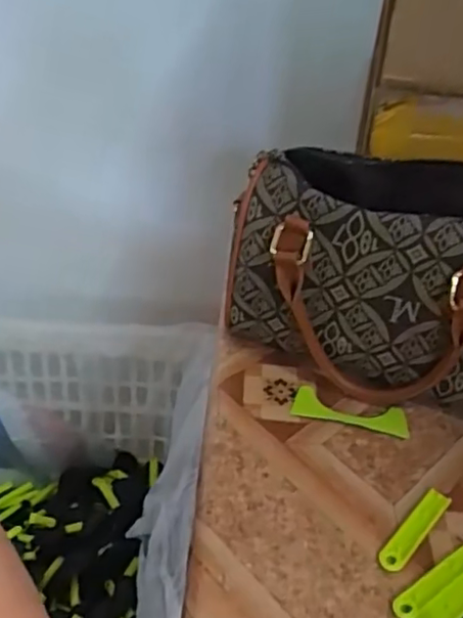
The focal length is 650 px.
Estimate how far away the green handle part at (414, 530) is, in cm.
40.6
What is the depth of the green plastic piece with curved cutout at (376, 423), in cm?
49.1
